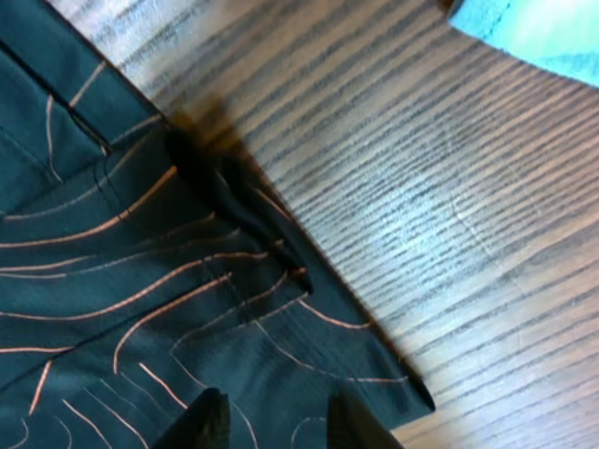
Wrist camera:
Query: Could the gripper sweep through the whole left half of the photo and hit the part of the black garment at (x=81, y=277)?
Result: yes
Query: A person stands in front of the camera, facing it. Which of their hands, right or left, is nearer to the black garment at (x=81, y=277)?
Result: right
